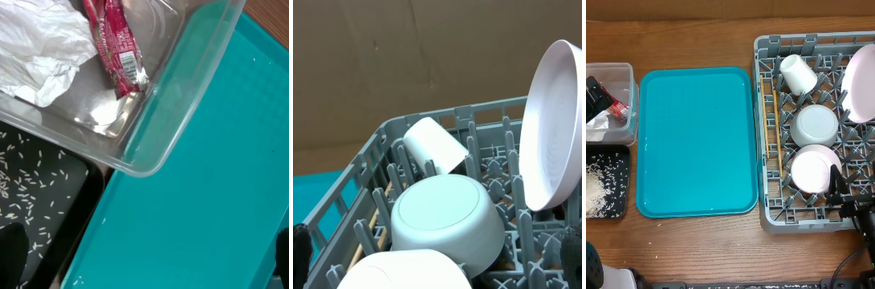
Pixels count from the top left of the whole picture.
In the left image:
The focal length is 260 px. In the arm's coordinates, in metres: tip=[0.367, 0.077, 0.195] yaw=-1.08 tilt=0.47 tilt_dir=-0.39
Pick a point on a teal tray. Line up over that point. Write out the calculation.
Teal tray: pixel (217, 177)
Spot straight below the gripper: (85, 147)
Error right in the image ≈ 0.170 m
Error up in the image ≈ -0.049 m
Image right, in the arm's axes = (cos(yaw), sin(yaw)) = (cos(-1.08), sin(-1.08)) = (0.471, -0.882)
Image up, in the arm's axes = (-sin(yaw), cos(yaw)) = (0.882, 0.471)
Move = error right × image right + error up × image up = 0.170 × (0.471, -0.882) + (-0.049) × (0.882, 0.471) = (0.037, -0.173) m
Goal = tip + move = (0.367, 0.077) + (0.037, -0.173) = (0.404, -0.096) m
Distance to move = √(0.037² + (-0.173)²) = 0.177 m
Lined up already (within 0.02 m)? 0.177 ≥ 0.02, so no
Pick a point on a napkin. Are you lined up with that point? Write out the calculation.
Napkin: pixel (0, 40)
Spot straight below the gripper: (85, 147)
Error right in the image ≈ -0.066 m
Error up in the image ≈ 0.093 m
Image right, in the arm's axes = (cos(yaw), sin(yaw)) = (cos(-1.08), sin(-1.08)) = (0.471, -0.882)
Image up, in the arm's axes = (-sin(yaw), cos(yaw)) = (0.882, 0.471)
Move = error right × image right + error up × image up = -0.066 × (0.471, -0.882) + 0.093 × (0.882, 0.471) = (0.051, 0.102) m
Goal = tip + move = (0.367, 0.077) + (0.051, 0.102) = (0.418, 0.179) m
Distance to move = √(0.051² + 0.102²) = 0.114 m
Lined up (within 0.02 m)? 0.114 ≥ 0.02, so no
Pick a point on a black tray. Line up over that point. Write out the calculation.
Black tray: pixel (68, 185)
Spot straight below the gripper: (85, 147)
Error right in the image ≈ -0.019 m
Error up in the image ≈ -0.039 m
Image right, in the arm's axes = (cos(yaw), sin(yaw)) = (cos(-1.08), sin(-1.08)) = (0.471, -0.882)
Image up, in the arm's axes = (-sin(yaw), cos(yaw)) = (0.882, 0.471)
Move = error right × image right + error up × image up = -0.019 × (0.471, -0.882) + (-0.039) × (0.882, 0.471) = (-0.043, -0.002) m
Goal = tip + move = (0.367, 0.077) + (-0.043, -0.002) = (0.324, 0.075) m
Distance to move = √((-0.043)² + (-0.002)²) = 0.043 m
Lined up already (within 0.02 m)? 0.043 ≥ 0.02, so no
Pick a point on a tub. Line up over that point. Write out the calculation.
Tub: pixel (161, 136)
Spot straight below the gripper: (85, 147)
Error right in the image ≈ 0.051 m
Error up in the image ≈ 0.021 m
Image right, in the arm's axes = (cos(yaw), sin(yaw)) = (cos(-1.08), sin(-1.08)) = (0.471, -0.882)
Image up, in the arm's axes = (-sin(yaw), cos(yaw)) = (0.882, 0.471)
Move = error right × image right + error up × image up = 0.051 × (0.471, -0.882) + 0.021 × (0.882, 0.471) = (0.043, -0.035) m
Goal = tip + move = (0.367, 0.077) + (0.043, -0.035) = (0.410, 0.042) m
Distance to move = √(0.043² + (-0.035)²) = 0.055 m
Lined up already (within 0.02 m)? 0.055 ≥ 0.02, so no
